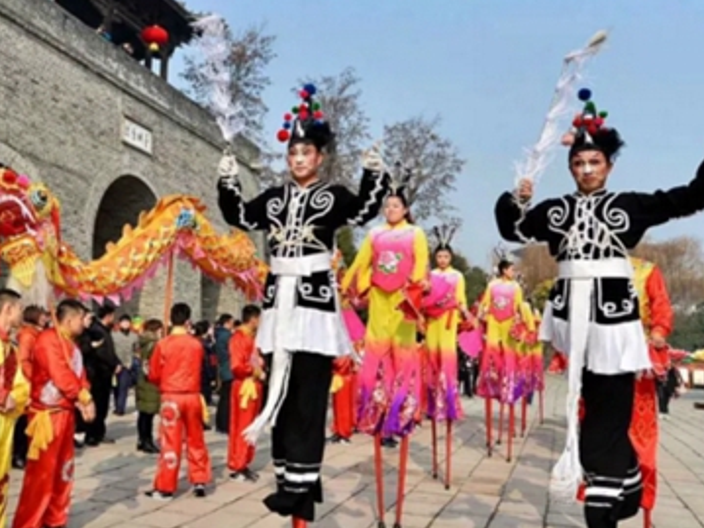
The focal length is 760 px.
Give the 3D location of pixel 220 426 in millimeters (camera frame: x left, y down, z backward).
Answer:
(1831, 2266, -10568)

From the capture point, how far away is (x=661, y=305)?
16.8 feet

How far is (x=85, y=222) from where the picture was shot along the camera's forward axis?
1757 cm

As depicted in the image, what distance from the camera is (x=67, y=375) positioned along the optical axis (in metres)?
4.74

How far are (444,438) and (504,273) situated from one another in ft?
8.17

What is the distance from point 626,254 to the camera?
3.60m

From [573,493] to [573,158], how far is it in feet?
5.33

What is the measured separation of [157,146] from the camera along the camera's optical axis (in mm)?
21148

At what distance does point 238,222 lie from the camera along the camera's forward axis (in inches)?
169

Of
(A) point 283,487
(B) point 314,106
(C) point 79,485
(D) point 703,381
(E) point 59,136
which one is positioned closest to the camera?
(A) point 283,487

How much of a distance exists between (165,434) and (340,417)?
12.6 ft

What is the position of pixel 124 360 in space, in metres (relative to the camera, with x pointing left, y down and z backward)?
(5.89, 2.49, -19.61)

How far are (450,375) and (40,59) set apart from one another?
43.3 feet

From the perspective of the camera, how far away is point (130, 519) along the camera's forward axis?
216 inches

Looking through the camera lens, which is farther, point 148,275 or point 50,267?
point 148,275

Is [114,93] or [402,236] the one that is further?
[114,93]

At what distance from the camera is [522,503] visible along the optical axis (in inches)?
251

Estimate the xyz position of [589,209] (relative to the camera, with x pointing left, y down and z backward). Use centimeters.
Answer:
(-114, -26, -369)

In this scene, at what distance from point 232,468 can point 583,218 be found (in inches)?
189

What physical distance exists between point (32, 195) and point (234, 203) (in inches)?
71.1

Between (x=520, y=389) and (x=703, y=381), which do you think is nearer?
(x=520, y=389)

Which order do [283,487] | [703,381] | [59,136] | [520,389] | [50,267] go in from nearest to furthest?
[283,487] → [50,267] → [520,389] → [59,136] → [703,381]

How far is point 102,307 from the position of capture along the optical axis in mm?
9495
